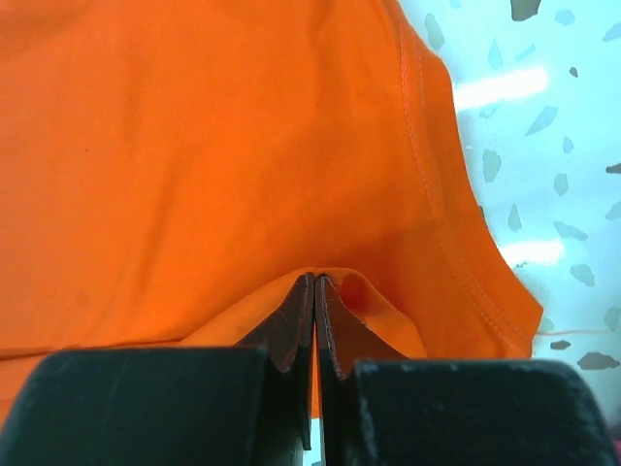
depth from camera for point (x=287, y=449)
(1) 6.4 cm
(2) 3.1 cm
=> 1
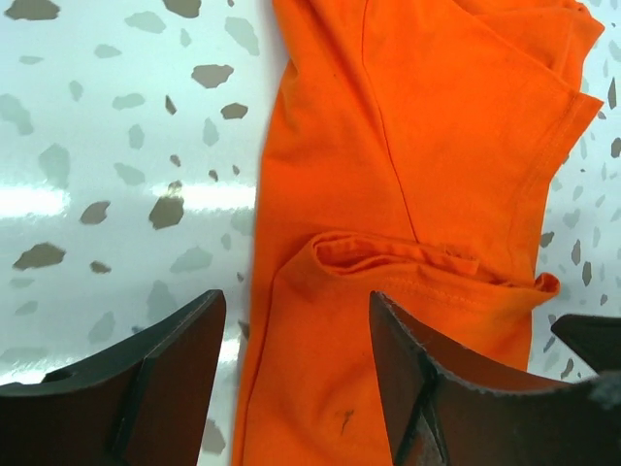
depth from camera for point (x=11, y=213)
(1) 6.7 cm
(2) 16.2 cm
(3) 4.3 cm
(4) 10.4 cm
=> 2
